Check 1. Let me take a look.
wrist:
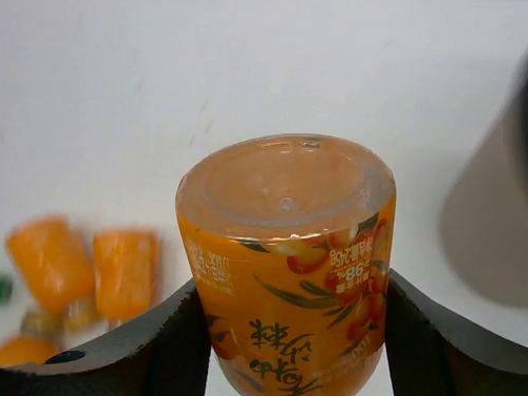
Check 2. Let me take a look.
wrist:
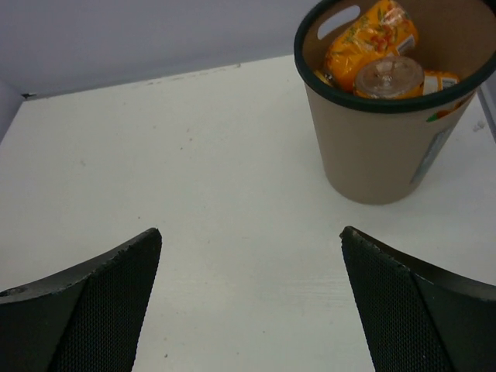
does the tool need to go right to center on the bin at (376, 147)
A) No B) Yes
B
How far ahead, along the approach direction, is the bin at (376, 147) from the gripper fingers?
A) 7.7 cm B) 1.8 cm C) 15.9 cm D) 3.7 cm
C
